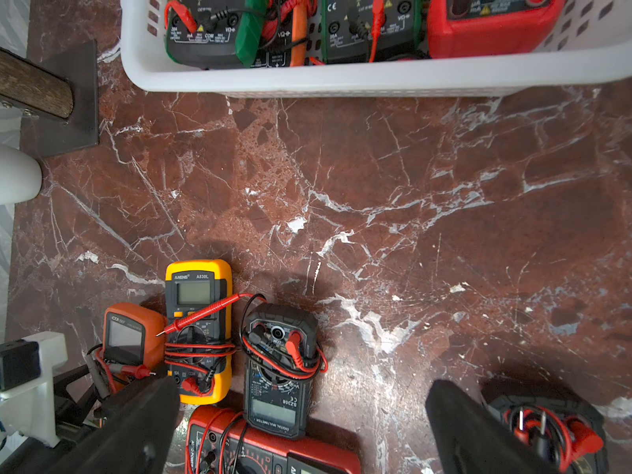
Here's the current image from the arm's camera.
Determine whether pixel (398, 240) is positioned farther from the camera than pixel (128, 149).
no
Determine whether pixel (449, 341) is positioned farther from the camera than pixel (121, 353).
no
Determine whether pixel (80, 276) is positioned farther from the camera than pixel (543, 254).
yes
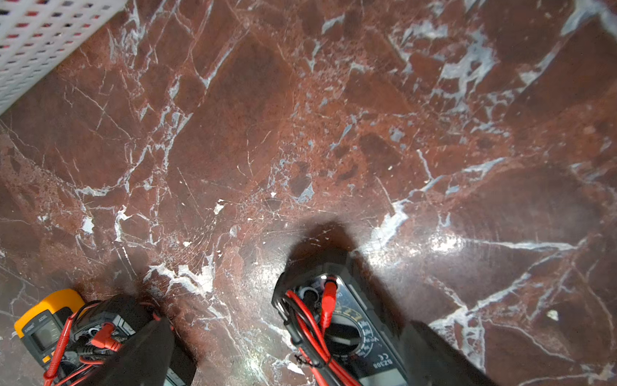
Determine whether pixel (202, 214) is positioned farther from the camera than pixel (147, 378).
yes
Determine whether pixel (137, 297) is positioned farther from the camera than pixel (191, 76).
yes
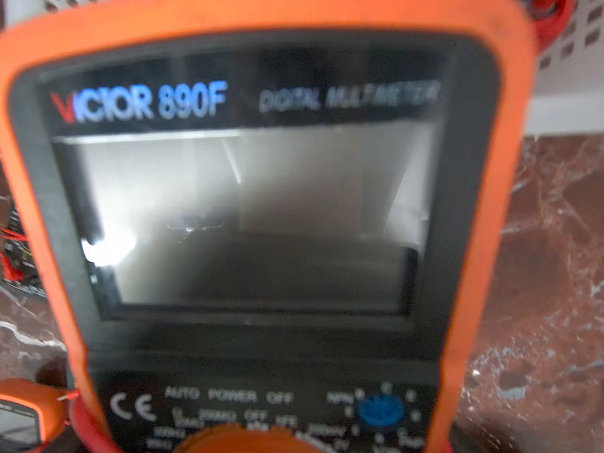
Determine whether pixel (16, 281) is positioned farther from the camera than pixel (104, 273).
yes
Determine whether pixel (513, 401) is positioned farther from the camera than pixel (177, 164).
yes
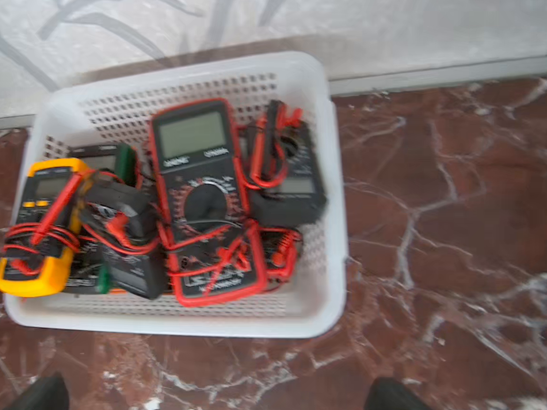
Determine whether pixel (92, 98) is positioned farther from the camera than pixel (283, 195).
yes
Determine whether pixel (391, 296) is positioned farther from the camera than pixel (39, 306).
yes
